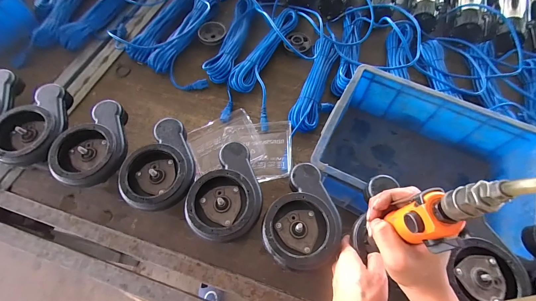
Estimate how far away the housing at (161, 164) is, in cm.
46.7
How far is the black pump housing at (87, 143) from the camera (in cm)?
48.9
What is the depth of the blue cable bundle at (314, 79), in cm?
74.1
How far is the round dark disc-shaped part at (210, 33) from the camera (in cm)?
85.2
